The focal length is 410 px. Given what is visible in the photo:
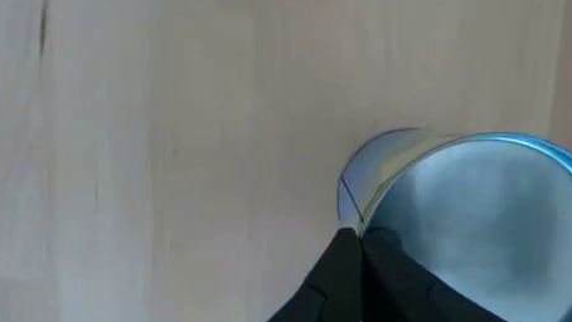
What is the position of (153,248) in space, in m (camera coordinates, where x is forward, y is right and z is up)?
(0.202, -0.065, -0.043)

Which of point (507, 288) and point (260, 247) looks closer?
point (507, 288)

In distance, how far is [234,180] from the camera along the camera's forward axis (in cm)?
19.6

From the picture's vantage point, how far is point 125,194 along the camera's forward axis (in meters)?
0.20

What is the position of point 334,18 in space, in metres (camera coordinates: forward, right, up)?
(0.187, 0.022, 0.065)

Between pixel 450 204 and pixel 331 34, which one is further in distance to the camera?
pixel 331 34

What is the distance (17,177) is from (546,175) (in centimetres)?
22.5

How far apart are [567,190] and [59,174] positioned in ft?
0.69

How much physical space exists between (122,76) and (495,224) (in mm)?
169

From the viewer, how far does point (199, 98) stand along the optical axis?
0.19 m

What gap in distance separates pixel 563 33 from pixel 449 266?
134 millimetres

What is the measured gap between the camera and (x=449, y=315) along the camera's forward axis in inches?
2.34

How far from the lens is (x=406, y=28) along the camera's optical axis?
0.18 m

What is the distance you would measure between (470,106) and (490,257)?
3.53 inches

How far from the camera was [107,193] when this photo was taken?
0.659ft

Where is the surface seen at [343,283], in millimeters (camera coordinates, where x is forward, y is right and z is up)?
(71, 10, -22)

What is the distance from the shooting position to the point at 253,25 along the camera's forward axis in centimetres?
19.0

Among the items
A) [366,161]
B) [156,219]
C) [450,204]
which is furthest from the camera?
[156,219]

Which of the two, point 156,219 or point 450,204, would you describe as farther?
point 156,219

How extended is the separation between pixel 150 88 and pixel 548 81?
185 millimetres

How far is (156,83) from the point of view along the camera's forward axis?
0.20 metres

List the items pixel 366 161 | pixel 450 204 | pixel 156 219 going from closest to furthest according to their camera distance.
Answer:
pixel 450 204
pixel 366 161
pixel 156 219

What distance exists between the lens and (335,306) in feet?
0.21
